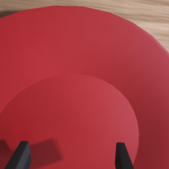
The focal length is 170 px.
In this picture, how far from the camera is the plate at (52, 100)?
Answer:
about 14.2 cm
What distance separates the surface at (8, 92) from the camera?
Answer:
about 13.0 cm
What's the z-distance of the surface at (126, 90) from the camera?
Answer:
about 15.5 cm
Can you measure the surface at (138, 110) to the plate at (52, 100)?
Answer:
about 8.0 cm
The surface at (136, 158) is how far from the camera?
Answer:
about 17.3 cm
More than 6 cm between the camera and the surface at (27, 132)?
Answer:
yes
